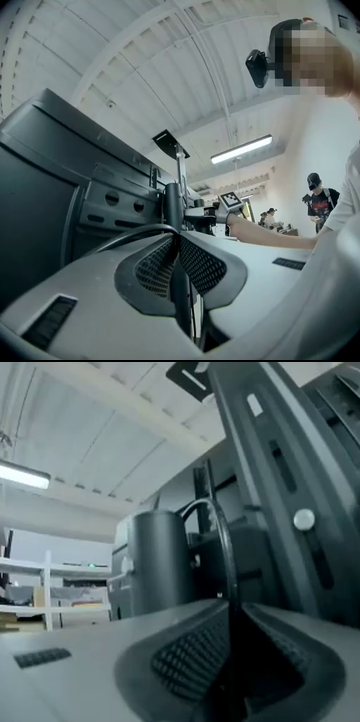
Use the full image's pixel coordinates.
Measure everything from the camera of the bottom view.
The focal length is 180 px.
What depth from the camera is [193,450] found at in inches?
70.17

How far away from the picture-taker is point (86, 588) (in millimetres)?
3629

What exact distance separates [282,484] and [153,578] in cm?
11.4

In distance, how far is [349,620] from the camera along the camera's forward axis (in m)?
0.070

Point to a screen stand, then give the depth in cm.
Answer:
(266, 435), 11.0 cm

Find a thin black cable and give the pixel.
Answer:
(227,557)

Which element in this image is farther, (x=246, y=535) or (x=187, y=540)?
(x=187, y=540)

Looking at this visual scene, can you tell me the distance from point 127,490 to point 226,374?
2788 mm

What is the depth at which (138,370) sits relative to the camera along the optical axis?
3.590 ft

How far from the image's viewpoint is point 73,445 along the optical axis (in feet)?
5.843

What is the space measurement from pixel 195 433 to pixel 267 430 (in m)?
1.978

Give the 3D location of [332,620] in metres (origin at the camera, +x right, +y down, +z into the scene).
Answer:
(0.084, 0.052, 0.084)

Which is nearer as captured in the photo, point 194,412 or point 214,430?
point 194,412

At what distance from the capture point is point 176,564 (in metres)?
0.149

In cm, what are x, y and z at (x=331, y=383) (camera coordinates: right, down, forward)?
(20.0, -21.9, 13.8)

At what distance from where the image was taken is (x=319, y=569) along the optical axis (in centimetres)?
8.4

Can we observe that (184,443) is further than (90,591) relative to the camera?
No

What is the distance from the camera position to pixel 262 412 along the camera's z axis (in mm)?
113

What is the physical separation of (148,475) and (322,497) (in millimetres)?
2571
